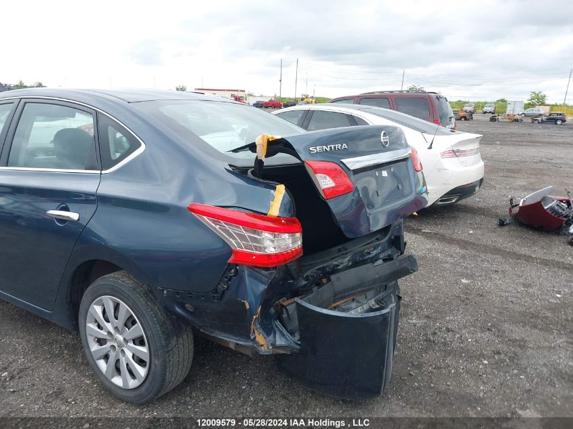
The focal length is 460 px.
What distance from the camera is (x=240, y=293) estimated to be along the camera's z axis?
2154 millimetres

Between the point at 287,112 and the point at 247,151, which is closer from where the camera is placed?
the point at 247,151

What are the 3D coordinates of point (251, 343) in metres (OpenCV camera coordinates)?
(-0.17, 0.63, 2.24)

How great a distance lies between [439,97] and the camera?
1050 centimetres

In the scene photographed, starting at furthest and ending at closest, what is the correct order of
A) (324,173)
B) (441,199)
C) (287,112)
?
(287,112)
(441,199)
(324,173)

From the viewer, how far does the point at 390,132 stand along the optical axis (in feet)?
9.36

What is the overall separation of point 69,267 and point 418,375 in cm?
223

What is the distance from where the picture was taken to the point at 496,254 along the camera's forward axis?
17.1ft

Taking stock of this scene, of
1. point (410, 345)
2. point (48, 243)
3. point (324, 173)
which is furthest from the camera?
point (410, 345)

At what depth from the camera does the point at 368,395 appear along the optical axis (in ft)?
7.85

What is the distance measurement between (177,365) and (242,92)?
67.5 meters

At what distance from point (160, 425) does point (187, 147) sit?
1494 millimetres

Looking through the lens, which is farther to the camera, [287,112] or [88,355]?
[287,112]

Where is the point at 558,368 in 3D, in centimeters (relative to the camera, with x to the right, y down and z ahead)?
(178, 101, 299)

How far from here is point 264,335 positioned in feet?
7.38

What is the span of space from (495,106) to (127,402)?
81.7 m

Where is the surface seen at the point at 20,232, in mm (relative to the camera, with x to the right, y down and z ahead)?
(-1645, 109, 2822)

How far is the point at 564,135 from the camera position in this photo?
27734mm

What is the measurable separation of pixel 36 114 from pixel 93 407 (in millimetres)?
1911

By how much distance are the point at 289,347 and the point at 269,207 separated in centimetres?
72

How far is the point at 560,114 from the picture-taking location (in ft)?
146

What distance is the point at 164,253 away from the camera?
88.3 inches
